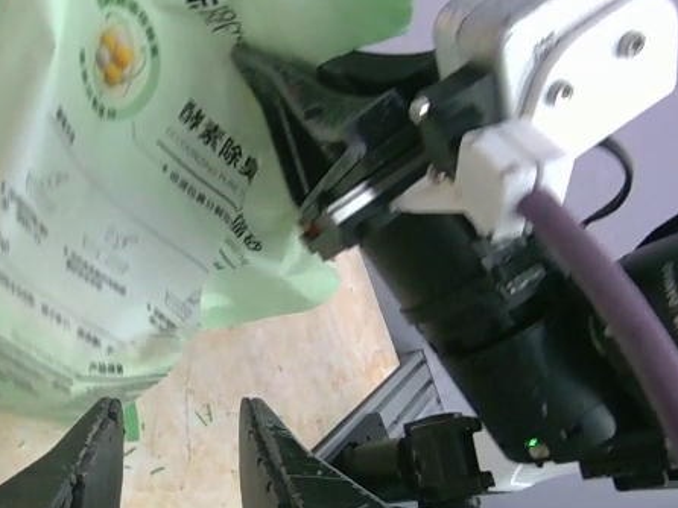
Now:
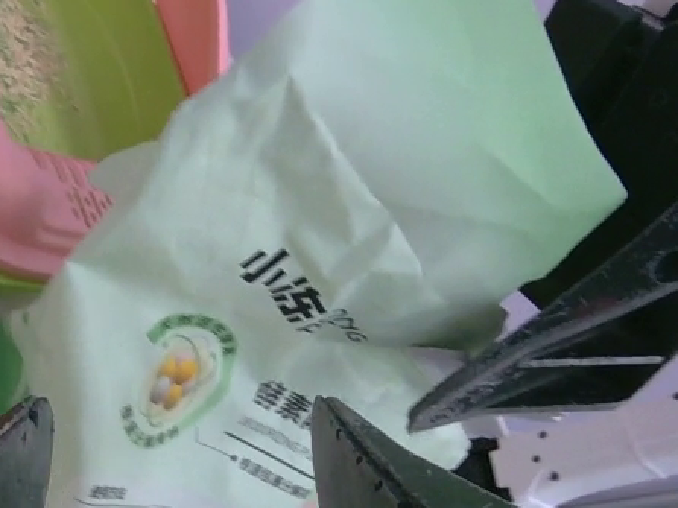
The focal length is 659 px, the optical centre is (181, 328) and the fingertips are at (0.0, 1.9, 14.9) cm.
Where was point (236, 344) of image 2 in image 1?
[158, 45]
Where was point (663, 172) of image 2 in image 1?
out of view
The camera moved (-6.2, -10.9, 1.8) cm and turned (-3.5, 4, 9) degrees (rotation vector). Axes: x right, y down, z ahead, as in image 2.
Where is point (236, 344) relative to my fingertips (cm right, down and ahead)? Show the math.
Same point in image 1: (158, 45)
Lens distortion: small
Corrected for the turn = (158, 45) rotated by (3.5, -4, -9) degrees = (62, 5)
Parallax in y = 5 - 344 = -339 px
Pixels from centre = 5 - 328 = -323 px
Depth = (focal length * move down - pixels from centre * move ahead) / parallax = (659 * (-10.9) - (-323) * 1.8) / (-339) = (-7183.1 - (-581.4)) / (-339) = -6601.7 / (-339) = 19.5 cm
Right of the camera = (x - centre x) * depth / focal length = (236 - 181) * 19.5 / 659 = 1.6 cm
Down from the camera = (y - centre y) * depth / focal length = (344 - 328) * 19.5 / 659 = 0.5 cm
Offset = (right, down, depth) - fingertips = (1.6, 0.5, 19.5) - (0.0, 1.9, 14.9) = (1.6, -1.4, 4.6) cm
Between the fingers? no
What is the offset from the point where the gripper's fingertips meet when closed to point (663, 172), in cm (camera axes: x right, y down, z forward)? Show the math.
Same point in image 1: out of view, so can't triangulate
Depth by eye ~ 18.2 cm
Right of the camera ~ 13.5 cm
Down from the camera ~ -4.4 cm
Offset = (right, down, depth) - fingertips = (13.5, -4.4, 18.2) - (0.0, 1.9, 14.9) = (13.5, -6.3, 3.3) cm
Between the fingers? no
